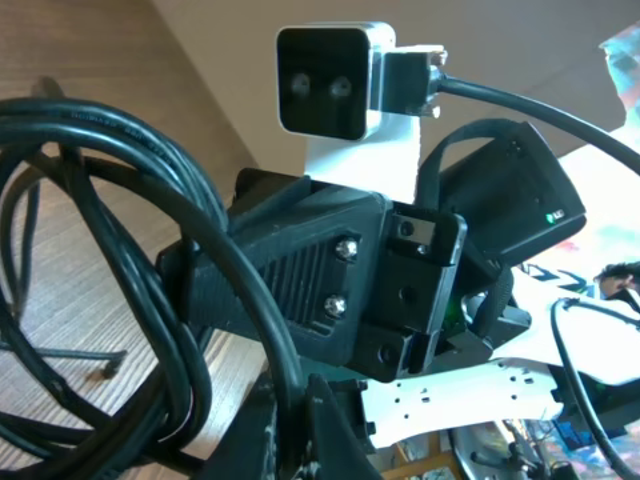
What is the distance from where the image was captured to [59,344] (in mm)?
375

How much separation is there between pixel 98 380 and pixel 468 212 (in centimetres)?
36.3

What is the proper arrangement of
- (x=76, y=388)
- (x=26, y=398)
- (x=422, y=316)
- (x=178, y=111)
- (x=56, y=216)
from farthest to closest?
(x=178, y=111) → (x=56, y=216) → (x=76, y=388) → (x=26, y=398) → (x=422, y=316)

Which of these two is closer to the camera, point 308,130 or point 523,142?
point 308,130

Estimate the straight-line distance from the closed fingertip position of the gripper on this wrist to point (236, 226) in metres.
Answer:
0.06

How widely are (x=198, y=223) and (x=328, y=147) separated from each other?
0.10 m

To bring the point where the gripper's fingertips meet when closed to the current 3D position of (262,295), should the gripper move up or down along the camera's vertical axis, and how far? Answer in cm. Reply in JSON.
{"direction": "up", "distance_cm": 2.3}

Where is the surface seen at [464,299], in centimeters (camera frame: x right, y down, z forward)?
(8.5, 3.5, 26.1)

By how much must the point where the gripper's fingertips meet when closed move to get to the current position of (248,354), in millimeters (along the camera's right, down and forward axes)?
(-97, 131, 526)

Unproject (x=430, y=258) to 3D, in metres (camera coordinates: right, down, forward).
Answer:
(0.041, 0.007, 0.163)

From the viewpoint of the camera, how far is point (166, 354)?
10.4 centimetres

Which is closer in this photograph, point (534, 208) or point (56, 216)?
point (534, 208)

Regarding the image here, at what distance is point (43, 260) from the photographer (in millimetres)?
397

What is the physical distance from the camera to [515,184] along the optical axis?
0.733 feet

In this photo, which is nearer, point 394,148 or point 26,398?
point 394,148

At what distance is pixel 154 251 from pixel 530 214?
0.45 m

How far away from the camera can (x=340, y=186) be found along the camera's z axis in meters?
0.16

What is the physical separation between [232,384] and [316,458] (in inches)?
21.30

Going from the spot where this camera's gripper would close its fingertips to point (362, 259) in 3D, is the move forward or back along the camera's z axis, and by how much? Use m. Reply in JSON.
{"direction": "forward", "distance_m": 0.060}

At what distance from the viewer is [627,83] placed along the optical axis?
6.894ft

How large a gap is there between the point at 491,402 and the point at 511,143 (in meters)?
0.32

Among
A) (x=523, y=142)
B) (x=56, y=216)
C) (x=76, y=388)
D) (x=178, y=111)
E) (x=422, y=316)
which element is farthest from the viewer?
(x=178, y=111)

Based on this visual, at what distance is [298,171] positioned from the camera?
37.09 inches

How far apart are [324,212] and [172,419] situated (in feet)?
0.25

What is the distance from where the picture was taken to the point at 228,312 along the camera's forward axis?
123mm

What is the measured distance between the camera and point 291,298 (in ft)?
0.47

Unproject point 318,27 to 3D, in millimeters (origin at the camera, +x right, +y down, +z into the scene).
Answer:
(-1, -78, 158)
